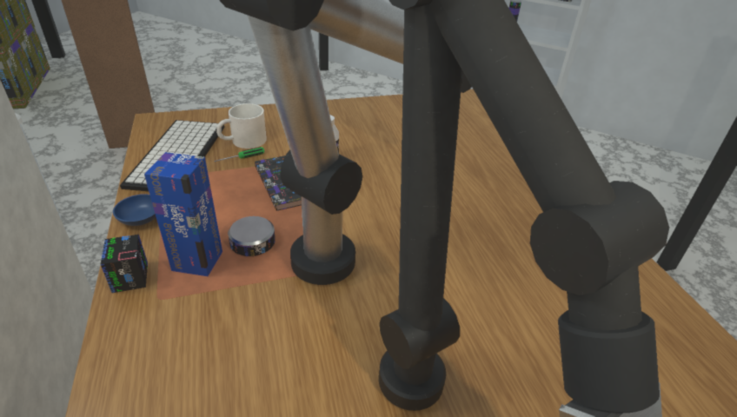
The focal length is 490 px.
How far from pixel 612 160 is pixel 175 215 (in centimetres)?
239.6

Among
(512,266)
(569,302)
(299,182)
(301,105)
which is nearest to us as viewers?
(569,302)

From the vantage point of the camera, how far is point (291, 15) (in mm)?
538

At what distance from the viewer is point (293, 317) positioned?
0.800 meters

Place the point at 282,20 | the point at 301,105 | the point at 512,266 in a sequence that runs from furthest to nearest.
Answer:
the point at 512,266, the point at 301,105, the point at 282,20

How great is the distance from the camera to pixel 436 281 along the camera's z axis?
1.865 feet

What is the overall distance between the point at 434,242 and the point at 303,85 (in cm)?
26.2

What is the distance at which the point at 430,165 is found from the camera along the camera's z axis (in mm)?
484

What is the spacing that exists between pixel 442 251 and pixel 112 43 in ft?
7.081

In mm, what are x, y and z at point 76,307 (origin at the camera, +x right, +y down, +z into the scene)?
(-896, 302, 1504)

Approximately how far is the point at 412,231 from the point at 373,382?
29.2cm

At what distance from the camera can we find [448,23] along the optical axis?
0.396 meters

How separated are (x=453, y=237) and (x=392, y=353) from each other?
1.260 ft

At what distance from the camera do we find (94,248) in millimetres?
1875

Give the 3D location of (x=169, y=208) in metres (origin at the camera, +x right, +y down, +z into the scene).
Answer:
(-0.315, -0.001, 0.778)

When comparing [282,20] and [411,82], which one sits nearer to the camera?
[411,82]

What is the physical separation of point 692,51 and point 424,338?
2518mm

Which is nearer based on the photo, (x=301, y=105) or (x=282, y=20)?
(x=282, y=20)

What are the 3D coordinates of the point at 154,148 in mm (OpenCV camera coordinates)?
(-508, -143, 1163)

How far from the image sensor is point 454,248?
3.123 ft

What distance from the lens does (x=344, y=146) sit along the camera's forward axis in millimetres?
1241

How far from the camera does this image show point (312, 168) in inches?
28.56
